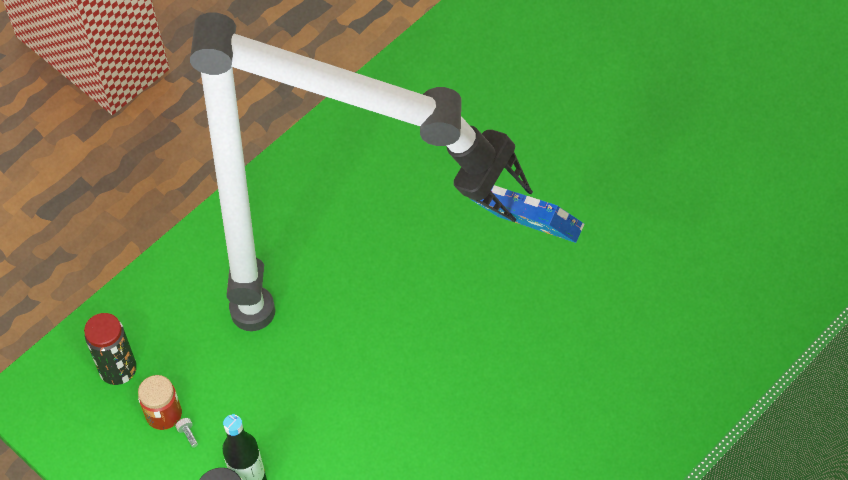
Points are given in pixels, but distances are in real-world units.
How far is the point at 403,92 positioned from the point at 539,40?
3.124 feet

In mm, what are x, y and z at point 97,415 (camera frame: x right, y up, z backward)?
(-589, -317, -3283)

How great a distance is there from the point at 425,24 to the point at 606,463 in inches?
41.24

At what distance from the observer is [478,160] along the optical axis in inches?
114.15

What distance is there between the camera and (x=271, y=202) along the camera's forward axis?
351.6 centimetres

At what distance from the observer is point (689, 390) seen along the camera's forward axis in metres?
3.257

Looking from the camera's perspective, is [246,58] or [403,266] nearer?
[246,58]

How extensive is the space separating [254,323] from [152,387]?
0.788ft

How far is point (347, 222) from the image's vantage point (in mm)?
3484

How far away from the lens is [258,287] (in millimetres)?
3260

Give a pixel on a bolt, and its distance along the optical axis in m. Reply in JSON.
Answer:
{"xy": [185, 428], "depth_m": 3.239}

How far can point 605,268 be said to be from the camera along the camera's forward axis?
3.403m

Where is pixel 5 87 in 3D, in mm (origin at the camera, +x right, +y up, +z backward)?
(-1064, 388, -4628)

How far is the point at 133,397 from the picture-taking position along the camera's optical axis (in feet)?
10.827

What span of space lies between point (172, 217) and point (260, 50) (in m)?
1.729

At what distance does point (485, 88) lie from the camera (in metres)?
3.642

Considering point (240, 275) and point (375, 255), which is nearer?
point (240, 275)

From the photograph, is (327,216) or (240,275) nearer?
(240,275)
